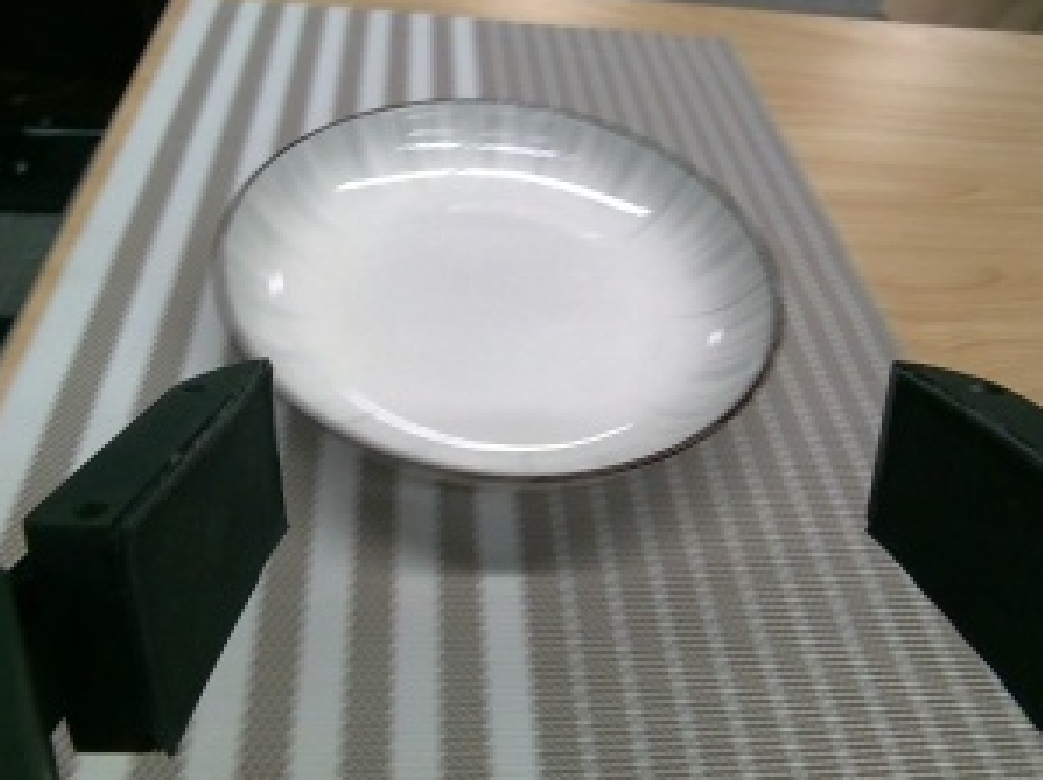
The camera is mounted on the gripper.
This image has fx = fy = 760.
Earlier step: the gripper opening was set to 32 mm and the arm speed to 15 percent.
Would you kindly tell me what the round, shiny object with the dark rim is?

It is a shallow, glossy plate.

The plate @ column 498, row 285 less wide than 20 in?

Yes

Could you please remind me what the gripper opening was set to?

32 mm

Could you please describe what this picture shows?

A pale, glossy plate with a dark rim sits between two black gripper fingers, above a striped mat on a wooden table.

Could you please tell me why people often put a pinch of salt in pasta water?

Salt seasons the pasta as it cooks, giving it more flavour.

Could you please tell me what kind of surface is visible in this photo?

It is a light wood-grain tabletop, partly covered by a striped woven mat.

